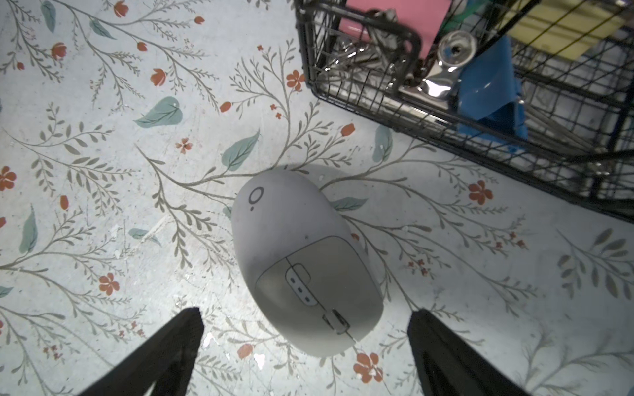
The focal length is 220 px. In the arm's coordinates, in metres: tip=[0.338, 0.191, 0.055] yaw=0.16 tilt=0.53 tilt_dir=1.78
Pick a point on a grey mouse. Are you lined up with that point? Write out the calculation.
Grey mouse: at (305, 264)
Going straight down, the gripper lands at: (310, 306)
Error right in the picture ~ -0.003 m
Error up in the picture ~ 0.021 m
Picture right, in the arm's axes = (cos(yaw), sin(yaw)) = (cos(0.16), sin(0.16)) = (0.987, 0.159)
Picture up, in the arm's axes = (-sin(yaw), cos(yaw)) = (-0.159, 0.987)
Move = error right * picture right + error up * picture up = -0.003 * (0.987, 0.159) + 0.021 * (-0.159, 0.987) = (-0.006, 0.020) m
New position = tip + move = (0.338, 0.191) + (-0.006, 0.020) = (0.332, 0.211) m
Length of the move = sqrt((-0.006)**2 + 0.020**2) = 0.021 m
Lined up (within 0.02 m)? 0.021 >= 0.02, so no
